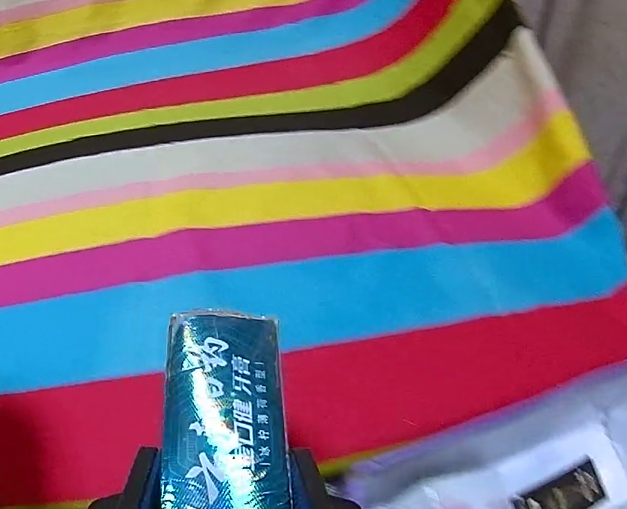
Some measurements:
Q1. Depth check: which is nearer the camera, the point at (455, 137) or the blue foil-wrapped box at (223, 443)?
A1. It looks like the blue foil-wrapped box at (223, 443) is nearer.

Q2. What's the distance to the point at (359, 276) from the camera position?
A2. 0.289m or so.

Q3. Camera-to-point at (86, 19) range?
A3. The depth is 0.487m.

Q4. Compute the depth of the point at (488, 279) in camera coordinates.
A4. That's 0.306m.

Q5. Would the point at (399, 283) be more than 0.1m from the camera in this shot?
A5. yes

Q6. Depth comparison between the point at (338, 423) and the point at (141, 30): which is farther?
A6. The point at (141, 30) is the farther one.

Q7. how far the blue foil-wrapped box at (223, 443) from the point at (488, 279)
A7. I'd say 0.253m.

